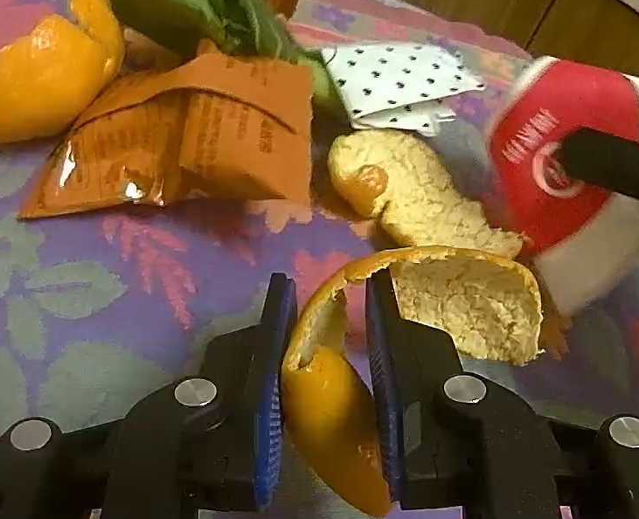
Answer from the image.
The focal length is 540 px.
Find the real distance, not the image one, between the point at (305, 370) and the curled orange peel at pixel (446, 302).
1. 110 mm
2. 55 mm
2
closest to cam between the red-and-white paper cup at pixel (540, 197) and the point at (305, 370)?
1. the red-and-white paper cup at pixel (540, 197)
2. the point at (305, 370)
2
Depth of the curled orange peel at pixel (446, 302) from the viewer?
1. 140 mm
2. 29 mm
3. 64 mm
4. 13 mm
1
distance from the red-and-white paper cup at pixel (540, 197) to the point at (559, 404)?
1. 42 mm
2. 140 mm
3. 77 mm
3
